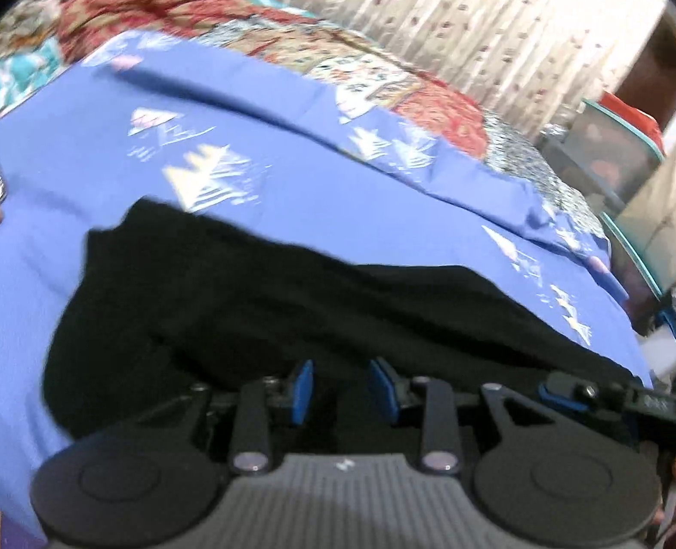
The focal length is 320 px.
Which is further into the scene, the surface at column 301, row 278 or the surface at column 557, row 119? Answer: surface at column 557, row 119
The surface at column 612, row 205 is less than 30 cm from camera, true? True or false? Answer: false
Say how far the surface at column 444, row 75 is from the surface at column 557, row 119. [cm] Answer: 55.2
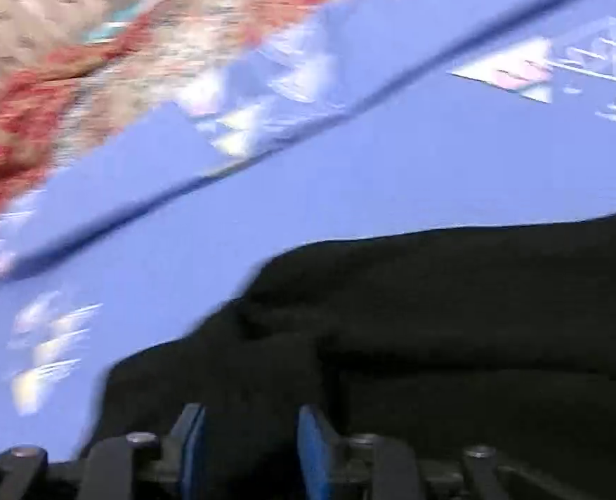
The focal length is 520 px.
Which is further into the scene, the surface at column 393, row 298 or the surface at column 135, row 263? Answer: surface at column 135, row 263
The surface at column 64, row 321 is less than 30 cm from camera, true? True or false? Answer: false
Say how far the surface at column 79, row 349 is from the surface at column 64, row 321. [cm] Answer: 8.6
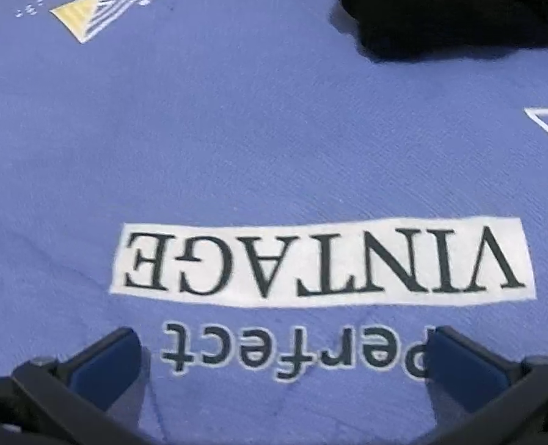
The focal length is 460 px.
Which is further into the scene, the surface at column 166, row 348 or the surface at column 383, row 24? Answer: surface at column 383, row 24
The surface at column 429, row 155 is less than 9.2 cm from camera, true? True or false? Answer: false
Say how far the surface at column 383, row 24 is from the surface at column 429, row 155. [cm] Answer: 7.7
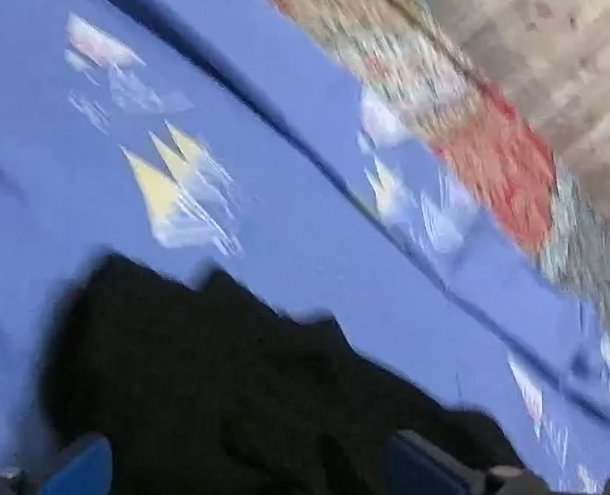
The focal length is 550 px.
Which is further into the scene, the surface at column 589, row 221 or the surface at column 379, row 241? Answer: surface at column 589, row 221
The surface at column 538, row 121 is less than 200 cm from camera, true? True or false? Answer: true
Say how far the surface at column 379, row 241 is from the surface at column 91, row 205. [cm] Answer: 33.9
